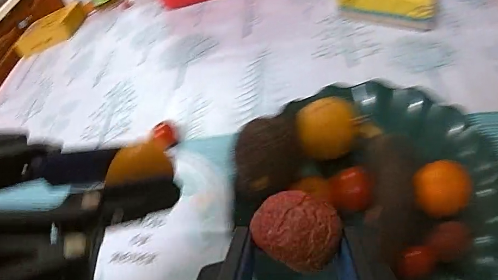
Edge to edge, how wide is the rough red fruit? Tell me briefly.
Close to 1.3 in.

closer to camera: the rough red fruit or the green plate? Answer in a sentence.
The closer one is the rough red fruit.

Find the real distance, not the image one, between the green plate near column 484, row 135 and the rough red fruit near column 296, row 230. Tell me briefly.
Roughly 9.3 in.

